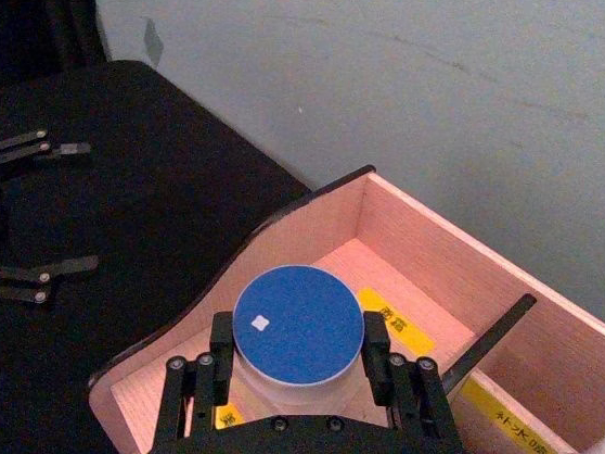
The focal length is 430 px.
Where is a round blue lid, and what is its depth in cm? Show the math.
Pixel: (296, 317)
Endpoints: (233, 325), (362, 325)
Size in the image = 362 - 233 = 129 px
Actual size: about 4.5 cm
Distance = focal length * actual size / size in the image = 430 * 4.5 / 129 = 15.0 cm
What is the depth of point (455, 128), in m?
0.301
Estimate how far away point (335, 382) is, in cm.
14.1
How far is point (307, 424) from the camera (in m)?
0.103
